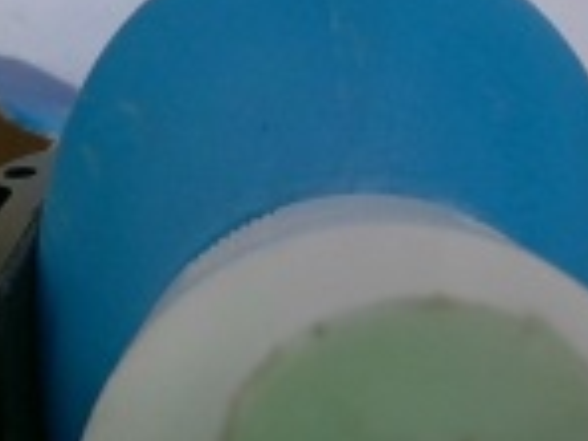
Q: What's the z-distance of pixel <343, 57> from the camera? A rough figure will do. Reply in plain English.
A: About 0.08 m from the camera.
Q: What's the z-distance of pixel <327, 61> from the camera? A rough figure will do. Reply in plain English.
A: About 0.08 m from the camera.
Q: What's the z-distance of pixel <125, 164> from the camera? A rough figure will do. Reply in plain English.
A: About 0.08 m from the camera.
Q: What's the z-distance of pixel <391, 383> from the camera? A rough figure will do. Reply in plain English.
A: About 0.06 m from the camera.
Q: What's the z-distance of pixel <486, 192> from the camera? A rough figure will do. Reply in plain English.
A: About 0.08 m from the camera.
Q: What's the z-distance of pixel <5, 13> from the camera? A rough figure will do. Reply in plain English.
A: About 0.44 m from the camera.
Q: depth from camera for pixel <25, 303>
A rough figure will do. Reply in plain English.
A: It's about 0.09 m away.
